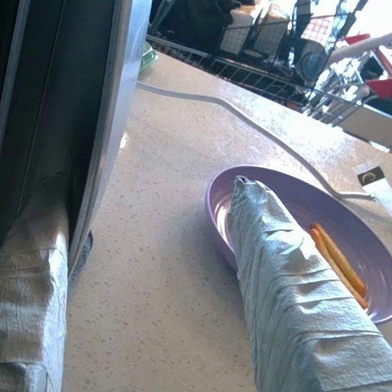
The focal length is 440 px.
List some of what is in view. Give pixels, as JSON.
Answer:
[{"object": "white cable", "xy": [261, 130]}, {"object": "curved silver handle", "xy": [123, 92]}]

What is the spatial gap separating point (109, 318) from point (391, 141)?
2440 mm

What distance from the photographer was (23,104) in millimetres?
123

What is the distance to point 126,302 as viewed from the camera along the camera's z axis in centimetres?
30.3

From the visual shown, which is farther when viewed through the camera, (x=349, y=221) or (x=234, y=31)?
(x=234, y=31)

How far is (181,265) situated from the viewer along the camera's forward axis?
1.174 ft

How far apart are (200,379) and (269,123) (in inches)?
18.25

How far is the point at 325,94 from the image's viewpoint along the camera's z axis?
1.211 m

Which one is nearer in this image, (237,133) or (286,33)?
(237,133)

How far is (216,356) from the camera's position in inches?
11.93

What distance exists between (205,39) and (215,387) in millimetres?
1012

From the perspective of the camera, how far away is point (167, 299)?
32.3 centimetres

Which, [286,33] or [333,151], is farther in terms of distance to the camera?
[286,33]

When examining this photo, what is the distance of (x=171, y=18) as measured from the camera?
1.134 meters

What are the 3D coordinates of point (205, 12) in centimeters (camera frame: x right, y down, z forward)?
(1.8, -45.0, 112.7)

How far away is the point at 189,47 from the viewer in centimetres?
116.2

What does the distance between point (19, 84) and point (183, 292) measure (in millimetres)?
243

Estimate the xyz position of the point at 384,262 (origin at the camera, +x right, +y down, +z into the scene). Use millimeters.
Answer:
(177, 64, 460)
